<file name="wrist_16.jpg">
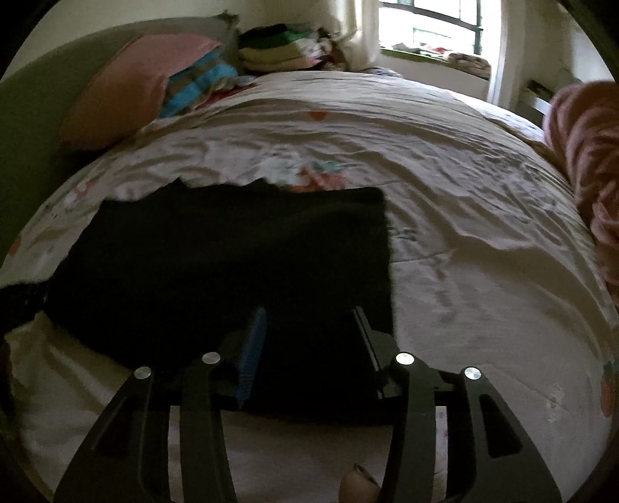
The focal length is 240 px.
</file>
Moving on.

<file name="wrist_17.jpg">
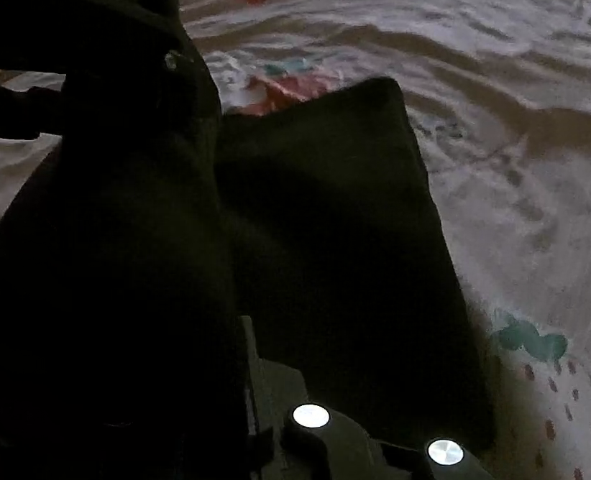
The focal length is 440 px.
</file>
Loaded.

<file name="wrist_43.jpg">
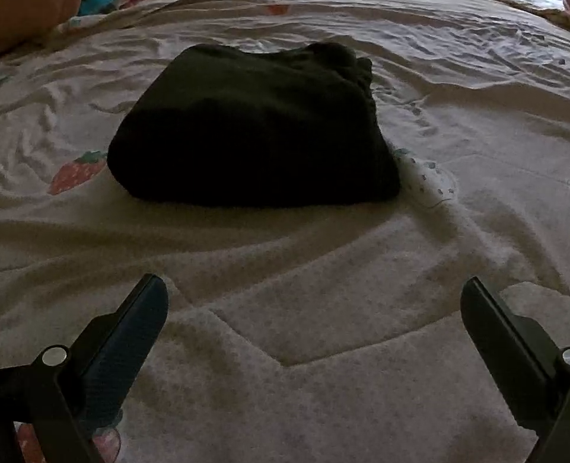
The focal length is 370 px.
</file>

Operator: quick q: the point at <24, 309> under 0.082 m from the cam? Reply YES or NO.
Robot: NO
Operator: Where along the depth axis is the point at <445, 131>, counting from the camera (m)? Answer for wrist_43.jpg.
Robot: Approximately 0.30 m
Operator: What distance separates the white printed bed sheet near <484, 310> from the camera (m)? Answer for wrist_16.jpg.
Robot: Approximately 0.16 m
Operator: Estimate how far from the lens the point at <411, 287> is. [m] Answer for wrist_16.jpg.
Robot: Approximately 0.19 m
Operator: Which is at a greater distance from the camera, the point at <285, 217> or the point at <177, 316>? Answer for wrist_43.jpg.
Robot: The point at <285, 217>
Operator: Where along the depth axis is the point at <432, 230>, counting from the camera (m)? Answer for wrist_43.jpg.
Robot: Approximately 0.20 m
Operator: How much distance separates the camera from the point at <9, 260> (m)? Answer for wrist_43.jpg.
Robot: Approximately 0.21 m
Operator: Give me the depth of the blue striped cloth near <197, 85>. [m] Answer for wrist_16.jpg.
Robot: Approximately 0.58 m
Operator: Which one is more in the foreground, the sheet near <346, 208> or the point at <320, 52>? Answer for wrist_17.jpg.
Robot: The sheet near <346, 208>
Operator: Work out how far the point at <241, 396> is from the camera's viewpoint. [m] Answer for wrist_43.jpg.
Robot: Approximately 0.15 m
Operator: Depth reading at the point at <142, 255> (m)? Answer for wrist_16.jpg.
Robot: Approximately 0.20 m
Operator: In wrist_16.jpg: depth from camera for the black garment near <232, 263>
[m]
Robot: Approximately 0.19 m
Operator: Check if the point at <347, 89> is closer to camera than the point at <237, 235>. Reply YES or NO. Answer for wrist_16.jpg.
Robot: NO
